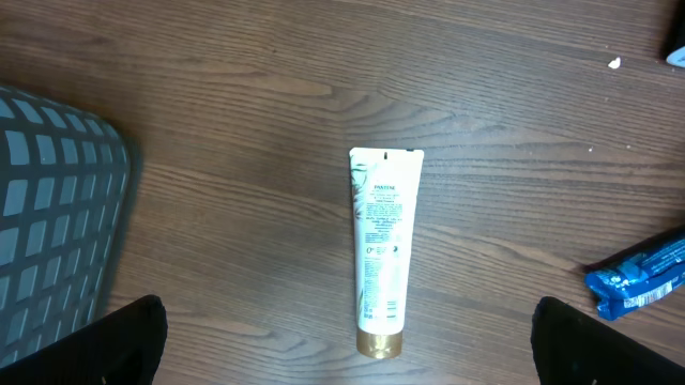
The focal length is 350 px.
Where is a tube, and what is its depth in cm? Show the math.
Pixel: (386, 169)
Edges: (378, 358), (387, 149)
Apparent span = sqrt((387 - 378)^2 + (358 - 149)^2) = 209 px
Physical span ≈ 21.7 cm
Depth = focal length * physical span / apparent span = 350 * 21.7 / 209 = 36.3 cm
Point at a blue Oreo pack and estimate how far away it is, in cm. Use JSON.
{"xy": [636, 281], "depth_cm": 34.2}
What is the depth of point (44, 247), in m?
0.28
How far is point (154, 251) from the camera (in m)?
0.41
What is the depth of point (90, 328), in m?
0.07
